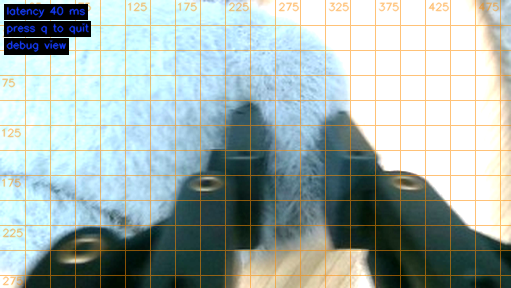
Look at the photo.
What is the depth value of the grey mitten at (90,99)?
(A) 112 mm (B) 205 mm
(A)
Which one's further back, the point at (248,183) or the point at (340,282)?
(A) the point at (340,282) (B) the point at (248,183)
(A)
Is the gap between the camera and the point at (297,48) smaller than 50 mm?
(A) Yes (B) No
(B)
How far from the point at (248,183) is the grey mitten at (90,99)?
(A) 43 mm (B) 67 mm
(B)
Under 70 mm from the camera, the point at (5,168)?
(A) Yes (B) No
(B)
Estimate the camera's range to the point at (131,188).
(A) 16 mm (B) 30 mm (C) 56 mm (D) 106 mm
(D)
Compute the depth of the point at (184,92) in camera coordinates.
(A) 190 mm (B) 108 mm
(B)
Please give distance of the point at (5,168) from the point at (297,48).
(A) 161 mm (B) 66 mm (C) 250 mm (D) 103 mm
(D)
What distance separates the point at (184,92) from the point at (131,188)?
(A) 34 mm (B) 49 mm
(A)
